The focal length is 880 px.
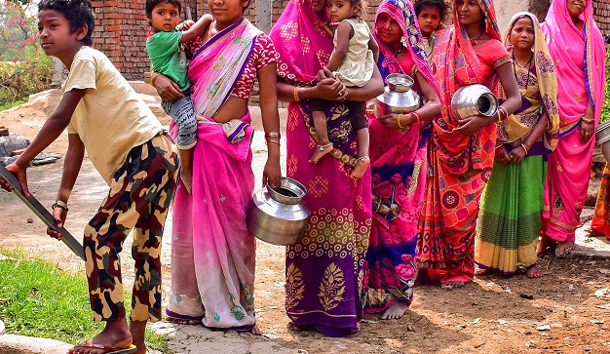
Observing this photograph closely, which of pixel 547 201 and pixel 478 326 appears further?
pixel 547 201

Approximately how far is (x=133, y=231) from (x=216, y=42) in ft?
3.76

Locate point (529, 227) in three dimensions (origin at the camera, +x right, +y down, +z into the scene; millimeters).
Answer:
(1532, 346, 6082)

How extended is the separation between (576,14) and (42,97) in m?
9.07

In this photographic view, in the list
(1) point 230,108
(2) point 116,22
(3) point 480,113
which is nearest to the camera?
(1) point 230,108

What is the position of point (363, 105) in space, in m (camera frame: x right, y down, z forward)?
(0.32, -0.39, 4.76)

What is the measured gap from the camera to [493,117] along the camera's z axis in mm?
5526

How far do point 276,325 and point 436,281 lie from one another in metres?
1.42

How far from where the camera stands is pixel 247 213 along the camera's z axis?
4460 millimetres

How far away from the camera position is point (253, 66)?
4409 mm

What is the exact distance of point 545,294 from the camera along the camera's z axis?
579cm

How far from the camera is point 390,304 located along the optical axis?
5.19 meters

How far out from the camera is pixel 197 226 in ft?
14.8

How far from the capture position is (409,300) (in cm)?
524

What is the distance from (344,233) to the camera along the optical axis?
4.73 metres

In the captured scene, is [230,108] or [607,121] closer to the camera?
[230,108]

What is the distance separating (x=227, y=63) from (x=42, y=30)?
43.1 inches

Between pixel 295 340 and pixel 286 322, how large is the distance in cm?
40

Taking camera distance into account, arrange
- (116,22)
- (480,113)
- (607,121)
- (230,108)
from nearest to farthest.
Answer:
(230,108) < (480,113) < (607,121) < (116,22)

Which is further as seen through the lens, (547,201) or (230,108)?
(547,201)

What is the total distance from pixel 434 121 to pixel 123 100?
2528 millimetres

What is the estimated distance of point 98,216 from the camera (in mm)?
3688

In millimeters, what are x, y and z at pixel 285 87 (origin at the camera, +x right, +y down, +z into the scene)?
(-102, -473, 4625)
